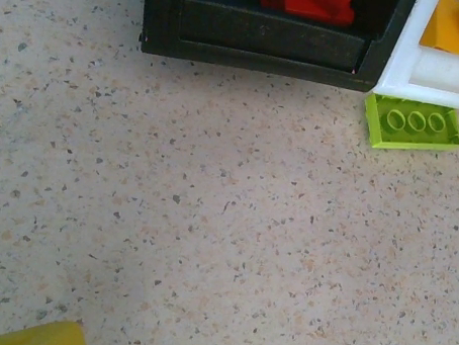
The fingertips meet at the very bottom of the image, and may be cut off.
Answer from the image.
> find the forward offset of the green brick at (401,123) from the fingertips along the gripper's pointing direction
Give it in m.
0.166 m.
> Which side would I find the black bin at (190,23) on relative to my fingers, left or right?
Left.
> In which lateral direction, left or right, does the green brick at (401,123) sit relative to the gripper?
Right.
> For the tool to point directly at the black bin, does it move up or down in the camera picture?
Up.
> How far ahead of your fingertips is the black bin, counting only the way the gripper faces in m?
0.116 m.
